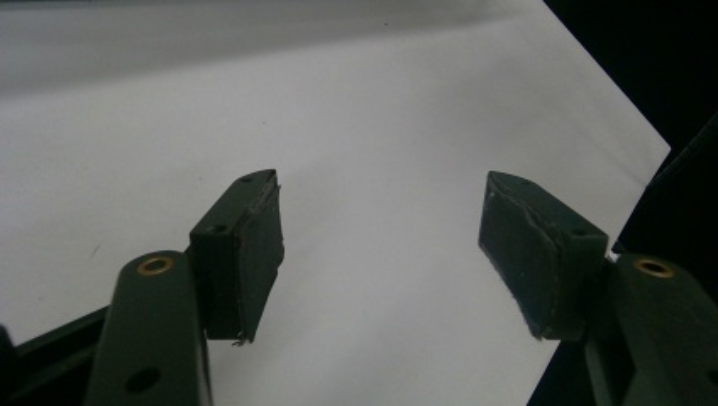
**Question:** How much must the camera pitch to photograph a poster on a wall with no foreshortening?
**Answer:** roughly 50°

